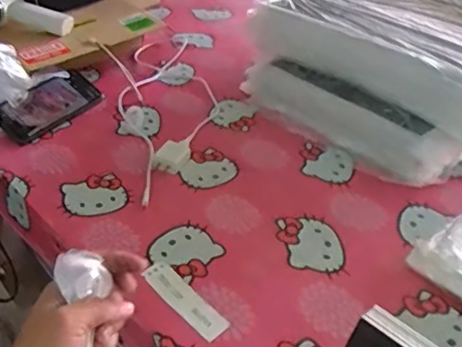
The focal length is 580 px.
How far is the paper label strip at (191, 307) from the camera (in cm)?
59.4
